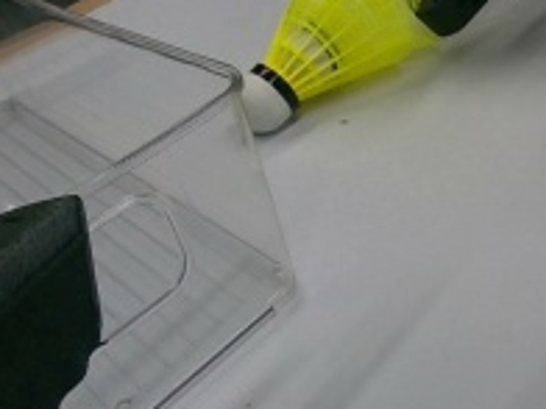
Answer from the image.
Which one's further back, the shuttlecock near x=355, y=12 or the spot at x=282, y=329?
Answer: shuttlecock near x=355, y=12
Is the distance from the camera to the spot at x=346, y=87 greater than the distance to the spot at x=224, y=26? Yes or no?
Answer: no
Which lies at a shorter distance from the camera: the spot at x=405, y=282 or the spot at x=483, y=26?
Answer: spot at x=405, y=282
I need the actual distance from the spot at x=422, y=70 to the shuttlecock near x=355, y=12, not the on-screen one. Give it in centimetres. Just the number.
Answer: 5.0
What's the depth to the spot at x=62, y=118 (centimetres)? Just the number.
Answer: 30.9
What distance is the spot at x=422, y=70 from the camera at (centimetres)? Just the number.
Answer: 29.9
